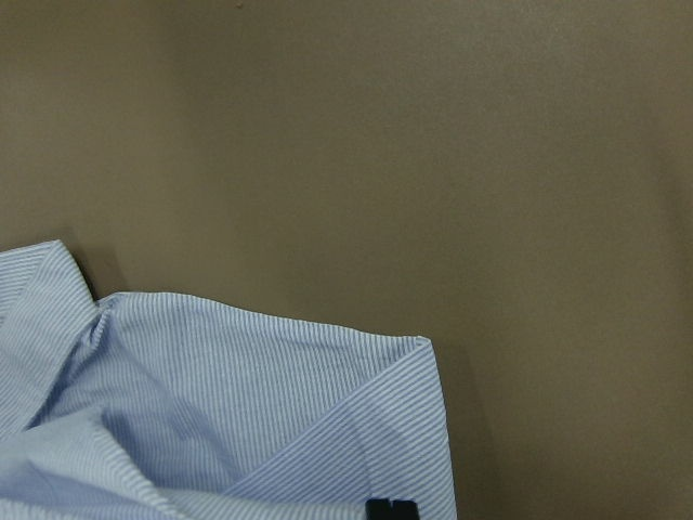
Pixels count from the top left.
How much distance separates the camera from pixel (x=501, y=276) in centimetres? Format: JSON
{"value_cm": 23.4}
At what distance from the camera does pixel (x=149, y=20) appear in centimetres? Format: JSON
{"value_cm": 27.3}
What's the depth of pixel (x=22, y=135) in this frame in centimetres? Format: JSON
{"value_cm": 29.2}
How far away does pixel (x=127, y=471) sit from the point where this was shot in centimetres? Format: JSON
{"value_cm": 19.1}
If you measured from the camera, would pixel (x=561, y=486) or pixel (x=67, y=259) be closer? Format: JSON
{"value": "pixel (x=561, y=486)"}
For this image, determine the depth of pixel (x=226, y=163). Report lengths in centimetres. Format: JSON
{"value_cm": 26.4}
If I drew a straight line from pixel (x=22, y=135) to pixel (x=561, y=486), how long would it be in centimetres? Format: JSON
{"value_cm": 34.4}
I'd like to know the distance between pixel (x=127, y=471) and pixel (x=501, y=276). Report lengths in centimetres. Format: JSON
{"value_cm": 17.8}
